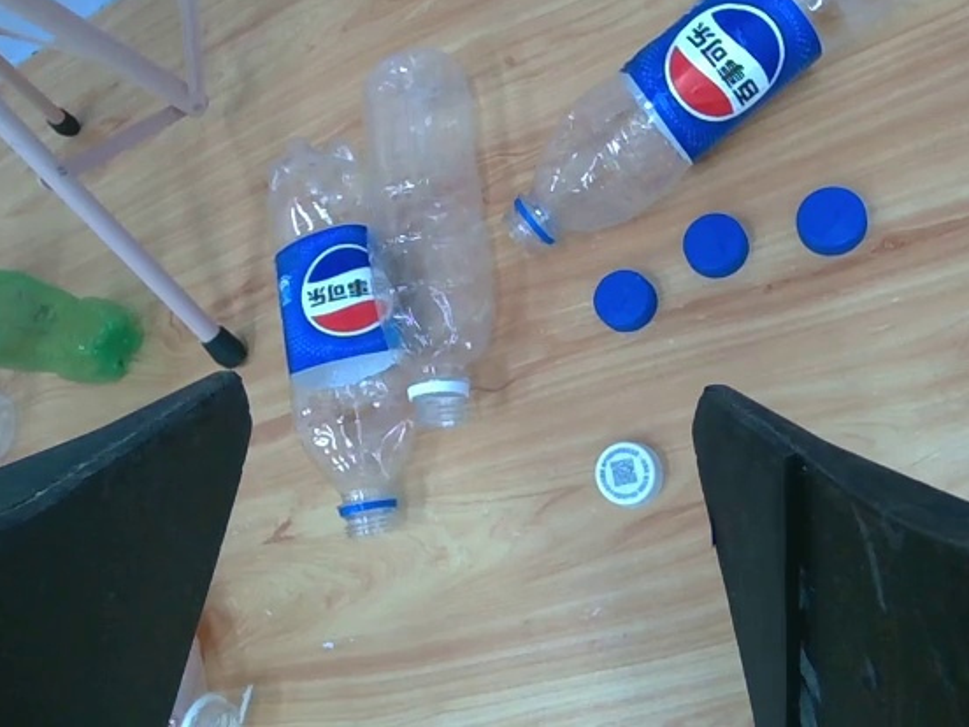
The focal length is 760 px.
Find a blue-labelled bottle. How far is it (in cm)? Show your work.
Position in the image: (797, 6)
Edge pixels: (679, 22), (755, 109)
Size in the image = √((755 - 679)² + (109 - 22)²) = 116 px
Actual size ≈ 5.3 cm
Distance = focal length · actual size / size in the image = 760 · 5.3 / 116 = 34.7 cm
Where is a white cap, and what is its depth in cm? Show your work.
Position in the image: (627, 471)
Edge pixels: (595, 474), (662, 474)
Size in the image = 662 - 595 = 67 px
Actual size ≈ 3.1 cm
Distance = focal length · actual size / size in the image = 760 · 3.1 / 67 = 35.2 cm
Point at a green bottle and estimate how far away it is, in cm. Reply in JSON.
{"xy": [0, 318], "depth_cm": 45.5}
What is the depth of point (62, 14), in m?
0.439
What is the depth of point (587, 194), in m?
0.370
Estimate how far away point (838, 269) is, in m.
0.343
